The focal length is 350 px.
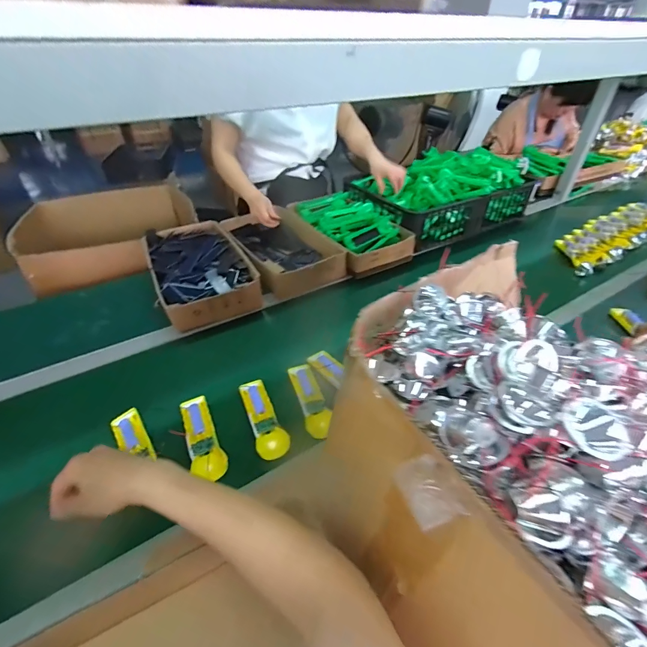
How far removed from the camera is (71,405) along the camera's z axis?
0.62m

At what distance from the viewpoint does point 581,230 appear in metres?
1.13

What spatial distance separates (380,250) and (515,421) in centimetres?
70.7

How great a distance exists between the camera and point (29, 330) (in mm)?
842

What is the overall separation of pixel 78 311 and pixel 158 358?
1.056 ft

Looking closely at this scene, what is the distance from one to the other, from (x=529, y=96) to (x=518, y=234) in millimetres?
814

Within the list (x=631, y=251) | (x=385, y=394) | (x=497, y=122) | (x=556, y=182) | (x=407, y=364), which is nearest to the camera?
(x=385, y=394)

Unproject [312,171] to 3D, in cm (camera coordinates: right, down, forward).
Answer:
(-3.8, -52.1, 119.2)

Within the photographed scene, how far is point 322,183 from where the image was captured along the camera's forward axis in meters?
1.24

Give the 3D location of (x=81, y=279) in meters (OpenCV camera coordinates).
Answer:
(-0.806, -0.145, 1.156)

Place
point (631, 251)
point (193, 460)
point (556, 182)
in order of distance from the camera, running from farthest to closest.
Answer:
point (556, 182) > point (631, 251) > point (193, 460)

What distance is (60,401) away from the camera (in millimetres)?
637

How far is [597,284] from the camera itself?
3.065 ft

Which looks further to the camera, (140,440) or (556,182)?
(556,182)

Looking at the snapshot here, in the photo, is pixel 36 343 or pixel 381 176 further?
pixel 381 176

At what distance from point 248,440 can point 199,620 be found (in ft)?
0.74

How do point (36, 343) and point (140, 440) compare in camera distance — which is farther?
point (36, 343)

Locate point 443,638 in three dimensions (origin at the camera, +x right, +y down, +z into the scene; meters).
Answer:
(0.101, 0.265, 0.292)

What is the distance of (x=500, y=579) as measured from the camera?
233mm

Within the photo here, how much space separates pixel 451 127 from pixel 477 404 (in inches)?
73.74

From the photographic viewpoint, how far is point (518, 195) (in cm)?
115.7

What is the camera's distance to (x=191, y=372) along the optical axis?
2.423 feet

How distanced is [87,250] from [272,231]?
0.61 meters
